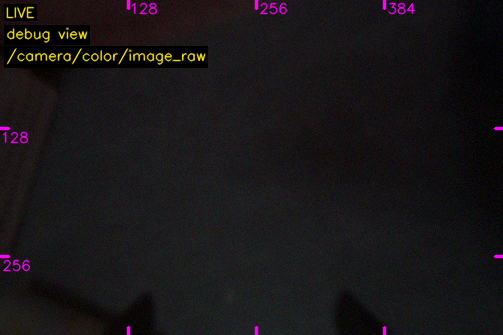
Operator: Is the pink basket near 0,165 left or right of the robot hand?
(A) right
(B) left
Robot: B
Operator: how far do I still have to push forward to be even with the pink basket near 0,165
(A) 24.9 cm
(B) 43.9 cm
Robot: A
